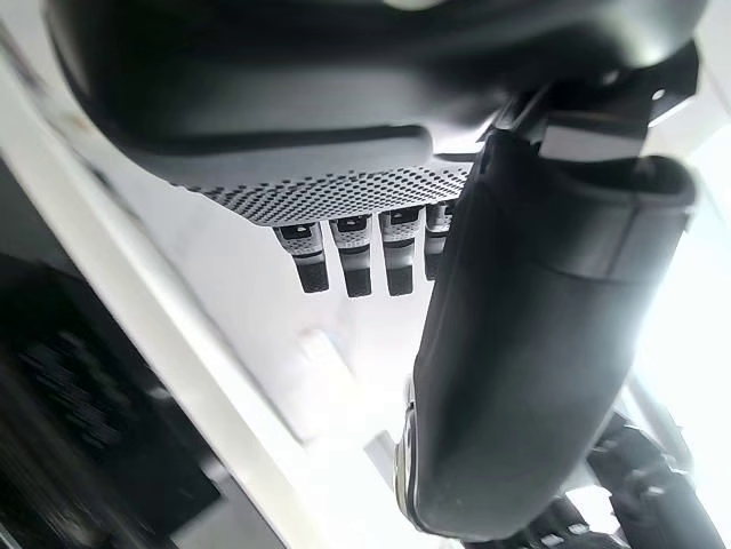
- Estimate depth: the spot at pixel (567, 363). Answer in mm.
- 61 millimetres
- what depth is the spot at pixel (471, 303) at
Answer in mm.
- 64 millimetres
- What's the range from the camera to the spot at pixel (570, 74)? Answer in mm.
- 48 millimetres
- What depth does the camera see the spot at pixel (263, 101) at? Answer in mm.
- 48 millimetres
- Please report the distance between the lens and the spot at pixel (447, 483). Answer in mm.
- 79 millimetres
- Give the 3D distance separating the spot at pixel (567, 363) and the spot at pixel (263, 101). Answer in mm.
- 64 millimetres
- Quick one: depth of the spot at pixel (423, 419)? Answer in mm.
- 81 millimetres
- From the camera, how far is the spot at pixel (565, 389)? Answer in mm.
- 64 millimetres
